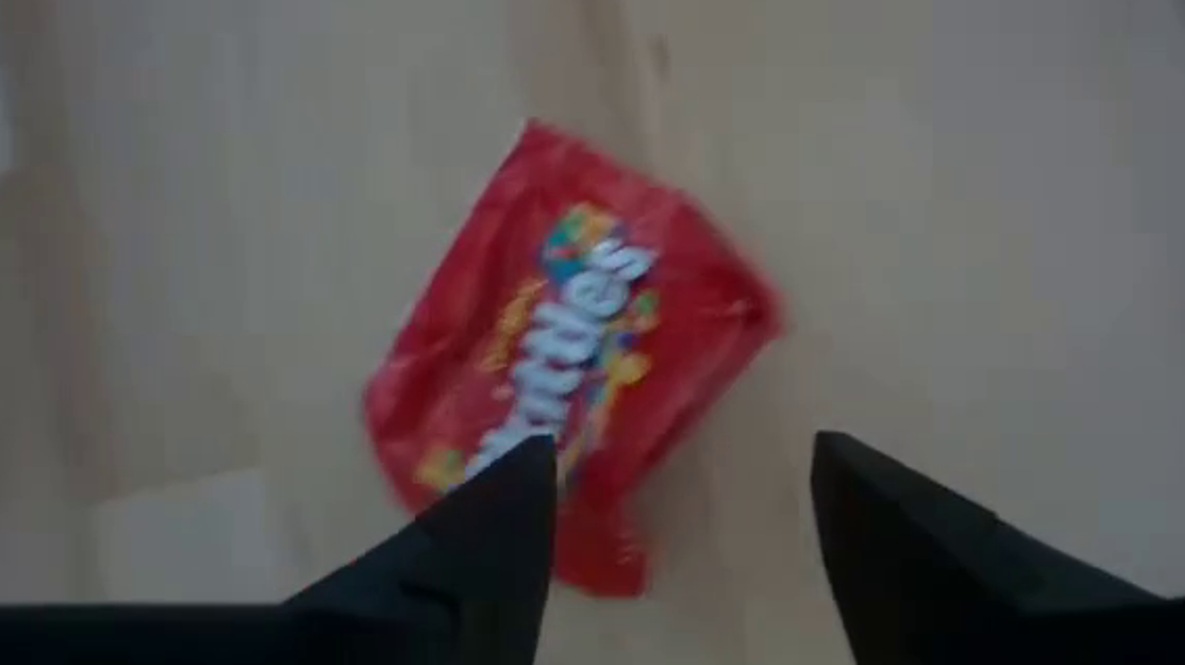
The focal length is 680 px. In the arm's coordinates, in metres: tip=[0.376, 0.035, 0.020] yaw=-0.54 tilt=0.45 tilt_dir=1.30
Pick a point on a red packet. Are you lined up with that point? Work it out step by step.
Red packet: pixel (568, 342)
Spot straight below the gripper: (675, 451)
Gap right in the image ≈ -0.020 m
Gap up in the image ≈ 0.020 m
Image right, in the arm's axes = (cos(yaw), sin(yaw)) = (cos(-0.54), sin(-0.54)) = (0.858, -0.514)
Image up, in the arm's axes = (-sin(yaw), cos(yaw)) = (0.514, 0.858)
Move = gap right × image right + gap up × image up = -0.020 × (0.858, -0.514) + 0.020 × (0.514, 0.858) = (-0.007, 0.027) m
Target = tip + move = (0.376, 0.035) + (-0.007, 0.027) = (0.369, 0.062) m
Distance to move = √((-0.007)² + 0.027²) = 0.028 m
Lined up (within 0.02 m)? 0.028 ≥ 0.02, so no
